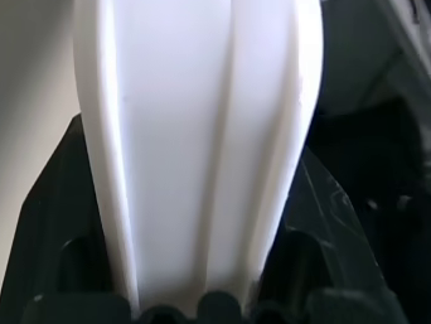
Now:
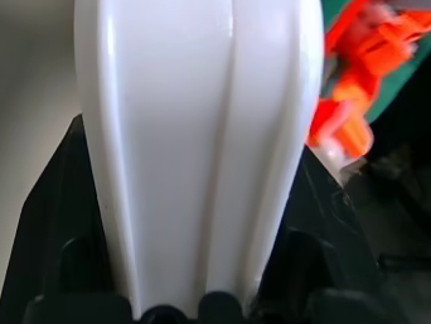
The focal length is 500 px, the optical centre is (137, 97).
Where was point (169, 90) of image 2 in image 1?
moved
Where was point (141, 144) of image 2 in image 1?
moved
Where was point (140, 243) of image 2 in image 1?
moved
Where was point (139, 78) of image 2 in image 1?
moved
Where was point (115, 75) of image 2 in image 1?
moved
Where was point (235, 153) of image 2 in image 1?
moved
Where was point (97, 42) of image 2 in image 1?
moved
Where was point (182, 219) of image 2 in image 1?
moved
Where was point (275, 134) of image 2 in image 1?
moved
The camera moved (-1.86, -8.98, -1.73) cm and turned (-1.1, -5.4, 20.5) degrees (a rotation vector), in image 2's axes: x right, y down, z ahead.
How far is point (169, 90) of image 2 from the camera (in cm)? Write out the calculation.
In image 1: it moved, so can't triangulate
Depth by eye ≈ 7.1 cm
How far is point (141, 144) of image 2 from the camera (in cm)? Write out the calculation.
In image 1: it moved, so can't triangulate
Depth by eye ≈ 7.2 cm
